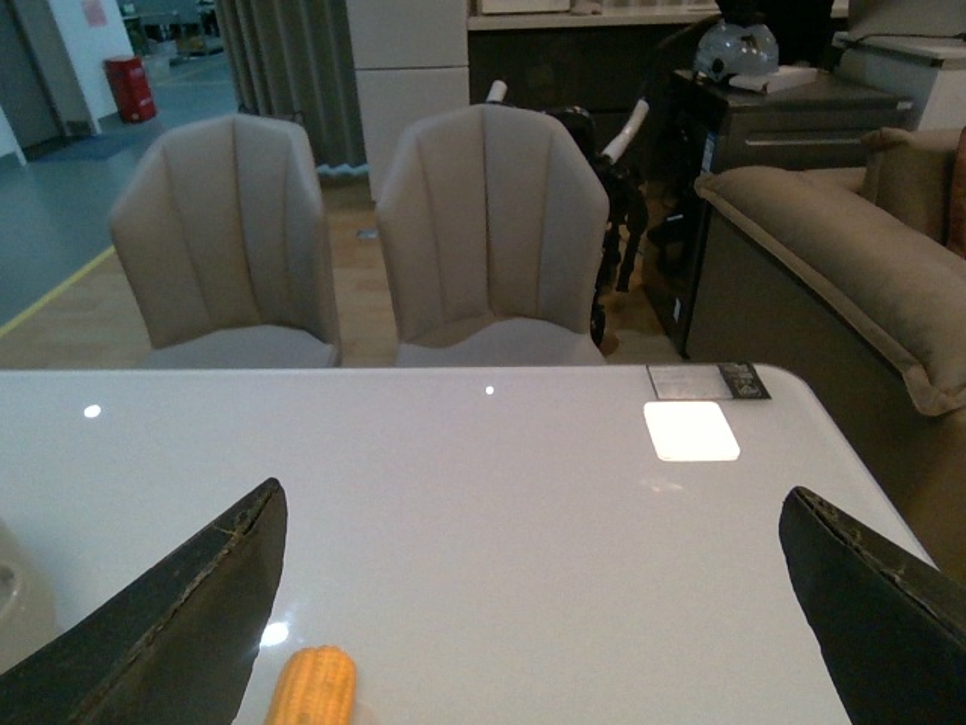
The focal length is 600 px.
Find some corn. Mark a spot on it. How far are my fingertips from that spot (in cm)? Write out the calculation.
Where the fingertips would meet: at (530, 504), depth ≈ 10.0 cm
Corn: at (317, 683), depth ≈ 37.5 cm
Forward = object depth - fingertip depth = 37.5 - 10.0 = 27.5 cm
Right of the fingertips ≈ -11.2 cm
Down from the fingertips ≈ 17.5 cm
Total distance = √(forward² + right² + down²) = √(27.5² + (-11.2)² + 17.5²) = 34.5 cm
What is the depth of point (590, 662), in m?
0.453
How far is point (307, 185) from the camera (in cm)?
107.5
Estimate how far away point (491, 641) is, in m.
0.468
